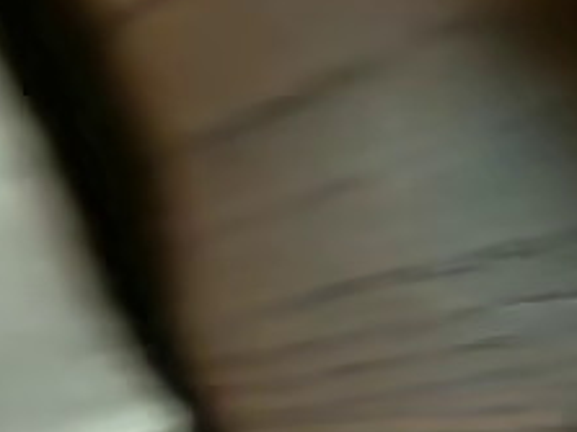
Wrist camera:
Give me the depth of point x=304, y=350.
Roughly 0.076 meters.

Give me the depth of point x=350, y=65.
I'd estimate 0.056 meters.

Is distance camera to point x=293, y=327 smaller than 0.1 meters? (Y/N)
Y.

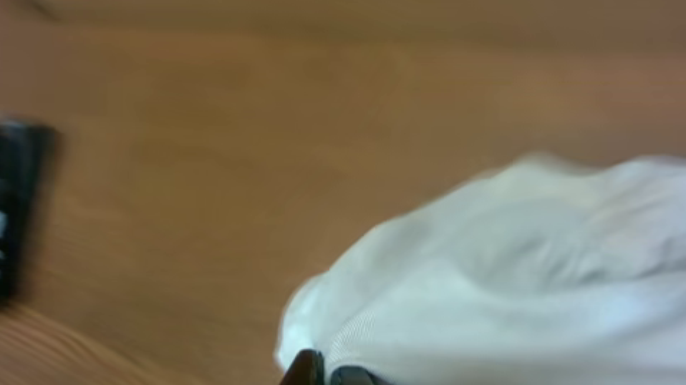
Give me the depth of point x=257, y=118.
Roughly 0.478 meters.

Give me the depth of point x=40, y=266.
I'd estimate 0.457 meters.

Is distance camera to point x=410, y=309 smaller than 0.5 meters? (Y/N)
Y.

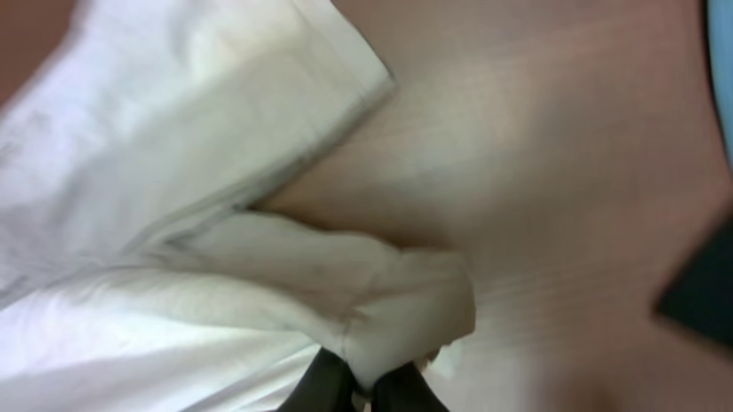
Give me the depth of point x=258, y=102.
Roughly 0.349 meters.

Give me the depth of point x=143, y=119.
I'd estimate 0.384 meters.

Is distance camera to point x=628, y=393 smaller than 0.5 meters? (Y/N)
Y.

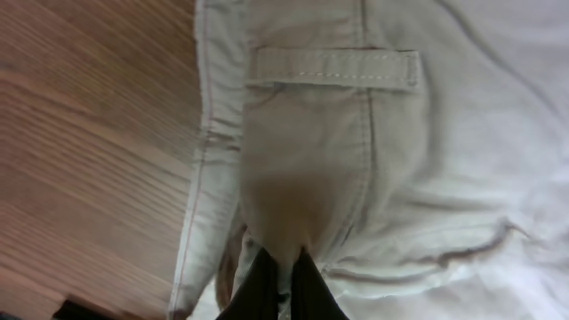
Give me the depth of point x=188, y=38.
Roughly 0.180 meters.

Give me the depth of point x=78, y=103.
I'd estimate 0.201 meters.

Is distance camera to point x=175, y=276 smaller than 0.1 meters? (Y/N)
N.

